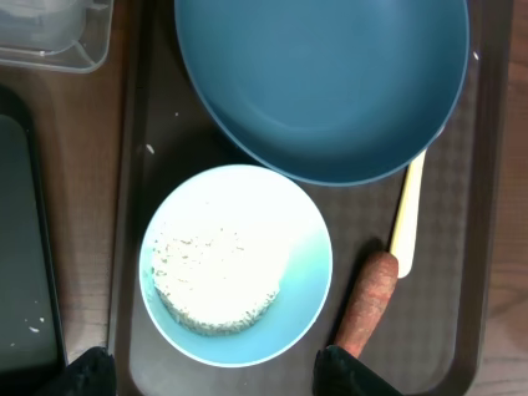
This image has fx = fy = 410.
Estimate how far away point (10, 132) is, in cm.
24.5
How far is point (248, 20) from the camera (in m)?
0.280
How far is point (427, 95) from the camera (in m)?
0.278
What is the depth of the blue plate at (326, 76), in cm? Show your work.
Real span: about 17.3 cm
Opposite edges: (198, 92), (458, 92)
Span in pixels = 458 - 198 = 260 px
Distance from the camera = focal length * real span / span in pixels = 410 * 17.3 / 260 = 27.3 cm
